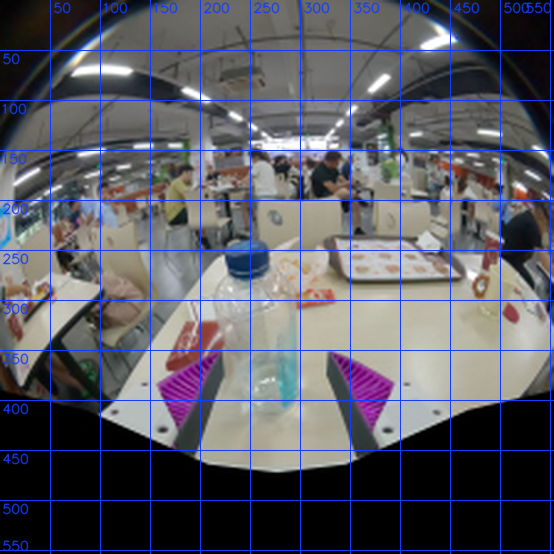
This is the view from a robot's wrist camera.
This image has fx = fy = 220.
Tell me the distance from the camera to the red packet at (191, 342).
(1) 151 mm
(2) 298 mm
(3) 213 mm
2
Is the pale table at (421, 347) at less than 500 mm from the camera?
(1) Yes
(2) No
1
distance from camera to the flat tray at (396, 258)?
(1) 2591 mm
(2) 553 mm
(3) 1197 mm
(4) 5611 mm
2
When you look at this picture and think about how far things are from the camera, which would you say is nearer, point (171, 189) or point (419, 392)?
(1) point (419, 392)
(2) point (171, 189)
1
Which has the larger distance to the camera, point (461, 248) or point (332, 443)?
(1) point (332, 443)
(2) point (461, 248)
2
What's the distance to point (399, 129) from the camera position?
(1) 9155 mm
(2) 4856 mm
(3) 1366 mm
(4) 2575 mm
2
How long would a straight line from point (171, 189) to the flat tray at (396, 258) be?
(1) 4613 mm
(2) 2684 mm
2
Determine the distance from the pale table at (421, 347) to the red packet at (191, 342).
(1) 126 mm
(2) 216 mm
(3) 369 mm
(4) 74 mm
3
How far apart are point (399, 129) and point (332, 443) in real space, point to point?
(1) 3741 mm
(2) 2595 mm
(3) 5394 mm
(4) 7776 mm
4
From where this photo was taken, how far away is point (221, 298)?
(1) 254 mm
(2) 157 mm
2
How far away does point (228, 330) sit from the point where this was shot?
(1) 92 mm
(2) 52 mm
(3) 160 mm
3
